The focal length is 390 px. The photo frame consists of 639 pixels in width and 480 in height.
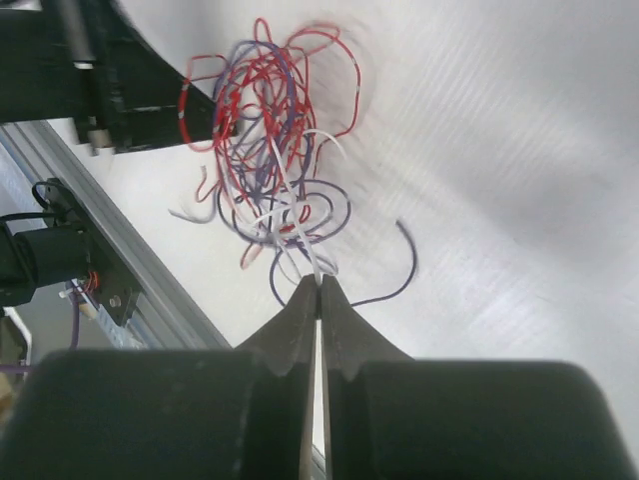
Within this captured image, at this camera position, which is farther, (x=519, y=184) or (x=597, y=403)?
(x=519, y=184)

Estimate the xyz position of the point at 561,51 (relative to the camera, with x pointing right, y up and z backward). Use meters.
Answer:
(0.115, 0.087, -0.184)

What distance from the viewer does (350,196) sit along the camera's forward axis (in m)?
0.258

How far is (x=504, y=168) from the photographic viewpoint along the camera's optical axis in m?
0.206

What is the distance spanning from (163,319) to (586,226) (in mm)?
377

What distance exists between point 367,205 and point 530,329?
0.119 m

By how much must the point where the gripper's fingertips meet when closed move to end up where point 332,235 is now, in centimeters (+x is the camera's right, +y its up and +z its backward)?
(1.0, 1.9, -12.2)

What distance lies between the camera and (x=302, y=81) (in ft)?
0.857

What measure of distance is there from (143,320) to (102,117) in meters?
0.267

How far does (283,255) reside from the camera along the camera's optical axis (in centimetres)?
30.0

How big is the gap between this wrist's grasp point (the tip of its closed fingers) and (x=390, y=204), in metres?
0.112

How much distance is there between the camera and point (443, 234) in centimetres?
23.0

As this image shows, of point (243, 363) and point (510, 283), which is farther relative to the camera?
point (510, 283)

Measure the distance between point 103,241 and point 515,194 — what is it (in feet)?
1.369

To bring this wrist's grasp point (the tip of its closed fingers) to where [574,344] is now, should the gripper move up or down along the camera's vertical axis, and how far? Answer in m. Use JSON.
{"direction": "down", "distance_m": 0.039}

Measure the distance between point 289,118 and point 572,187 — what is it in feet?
0.551

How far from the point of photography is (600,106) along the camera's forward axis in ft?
0.591

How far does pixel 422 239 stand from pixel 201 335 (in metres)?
0.243

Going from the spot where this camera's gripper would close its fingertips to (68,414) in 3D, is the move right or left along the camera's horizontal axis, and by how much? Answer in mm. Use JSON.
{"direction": "left", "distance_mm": 19}

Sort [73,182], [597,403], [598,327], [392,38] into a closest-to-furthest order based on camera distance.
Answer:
[597,403]
[598,327]
[392,38]
[73,182]

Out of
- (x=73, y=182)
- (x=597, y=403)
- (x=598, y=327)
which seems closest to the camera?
(x=597, y=403)

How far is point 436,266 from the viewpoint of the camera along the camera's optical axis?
0.236 meters

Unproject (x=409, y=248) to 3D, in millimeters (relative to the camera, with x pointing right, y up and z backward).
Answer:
(56, -7, -243)

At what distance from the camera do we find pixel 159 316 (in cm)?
41.0

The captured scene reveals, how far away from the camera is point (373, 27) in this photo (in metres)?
0.230

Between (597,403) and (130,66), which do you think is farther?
(130,66)

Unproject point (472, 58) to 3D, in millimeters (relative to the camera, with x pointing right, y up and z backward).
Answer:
(80, 94, -205)
